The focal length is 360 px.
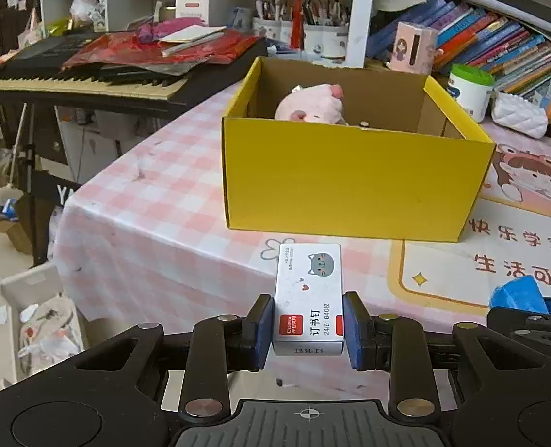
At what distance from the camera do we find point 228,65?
0.687 metres

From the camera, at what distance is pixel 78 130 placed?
1.258 metres

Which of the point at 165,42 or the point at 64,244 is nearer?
the point at 64,244

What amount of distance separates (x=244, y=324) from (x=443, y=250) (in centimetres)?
29.4

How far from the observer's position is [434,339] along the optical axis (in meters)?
0.090

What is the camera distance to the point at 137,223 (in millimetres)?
360

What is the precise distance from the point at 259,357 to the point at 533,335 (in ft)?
0.361

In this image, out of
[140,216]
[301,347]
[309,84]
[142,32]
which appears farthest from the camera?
[142,32]

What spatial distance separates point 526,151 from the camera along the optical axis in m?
0.556

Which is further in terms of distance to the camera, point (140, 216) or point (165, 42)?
point (165, 42)

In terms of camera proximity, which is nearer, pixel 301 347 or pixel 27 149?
pixel 301 347

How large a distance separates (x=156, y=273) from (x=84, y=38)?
0.953 meters

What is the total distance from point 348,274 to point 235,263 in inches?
3.98

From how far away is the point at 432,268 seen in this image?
324mm

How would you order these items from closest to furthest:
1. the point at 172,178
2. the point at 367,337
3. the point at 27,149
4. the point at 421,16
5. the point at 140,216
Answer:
the point at 367,337
the point at 140,216
the point at 172,178
the point at 421,16
the point at 27,149

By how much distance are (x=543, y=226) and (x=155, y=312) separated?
0.518 metres

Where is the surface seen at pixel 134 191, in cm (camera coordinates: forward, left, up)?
(40.5, 16.7, 3.7)

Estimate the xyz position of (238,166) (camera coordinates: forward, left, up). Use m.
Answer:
(0.313, 0.033, 0.050)

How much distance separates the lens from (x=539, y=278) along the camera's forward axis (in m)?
0.308

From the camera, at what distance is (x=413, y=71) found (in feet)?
2.036

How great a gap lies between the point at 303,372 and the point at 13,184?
142.9 centimetres

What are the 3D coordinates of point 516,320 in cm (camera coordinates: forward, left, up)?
(15.5, -12.5, -5.3)

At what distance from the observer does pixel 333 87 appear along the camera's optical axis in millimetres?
345
